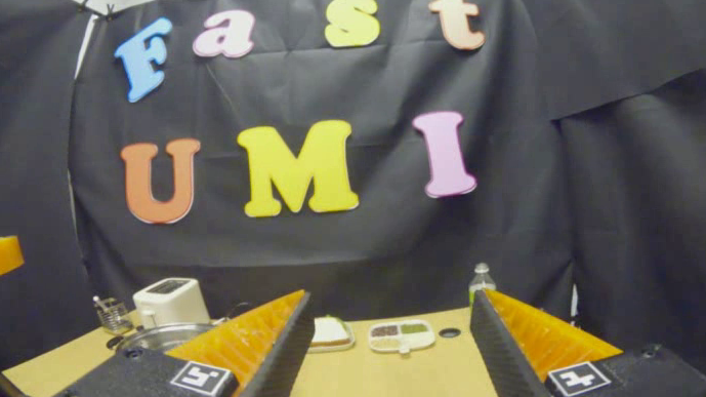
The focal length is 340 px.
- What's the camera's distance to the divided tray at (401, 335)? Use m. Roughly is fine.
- 0.77 metres
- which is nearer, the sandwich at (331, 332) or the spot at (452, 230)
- the sandwich at (331, 332)
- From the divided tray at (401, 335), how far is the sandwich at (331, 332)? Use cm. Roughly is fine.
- 17 centimetres
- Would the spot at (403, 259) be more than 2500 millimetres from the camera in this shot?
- nope
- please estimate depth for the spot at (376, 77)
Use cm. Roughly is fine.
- 106 centimetres
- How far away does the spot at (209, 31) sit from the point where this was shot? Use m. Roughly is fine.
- 1.01 metres
